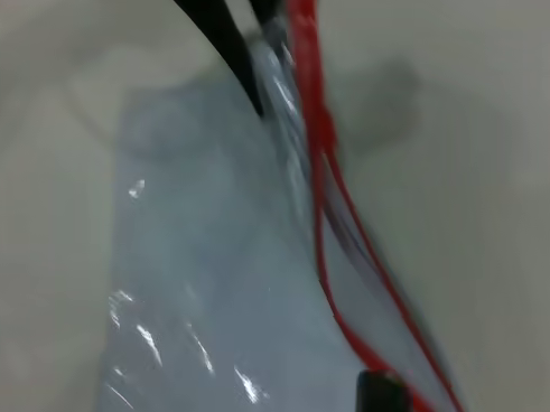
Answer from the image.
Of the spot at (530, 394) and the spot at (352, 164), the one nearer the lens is the spot at (530, 394).
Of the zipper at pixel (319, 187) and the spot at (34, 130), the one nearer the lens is the zipper at pixel (319, 187).
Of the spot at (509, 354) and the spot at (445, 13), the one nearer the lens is the spot at (509, 354).
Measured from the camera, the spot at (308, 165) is 40.1 centimeters away.
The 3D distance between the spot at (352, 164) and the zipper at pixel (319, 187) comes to 2.3 centimeters.
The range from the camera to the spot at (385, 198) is 38.1 centimeters.
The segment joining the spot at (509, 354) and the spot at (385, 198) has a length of 10.4 centimeters.
